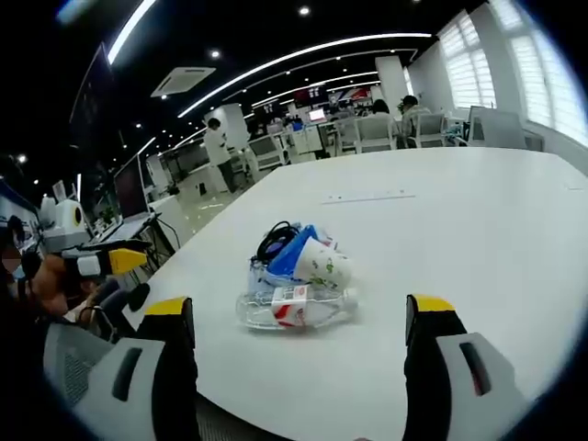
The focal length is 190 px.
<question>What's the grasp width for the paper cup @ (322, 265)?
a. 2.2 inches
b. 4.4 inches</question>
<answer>a</answer>
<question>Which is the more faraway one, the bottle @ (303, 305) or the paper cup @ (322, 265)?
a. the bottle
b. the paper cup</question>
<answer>b</answer>
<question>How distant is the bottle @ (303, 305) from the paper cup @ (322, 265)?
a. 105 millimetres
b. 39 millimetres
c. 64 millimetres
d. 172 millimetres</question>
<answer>c</answer>
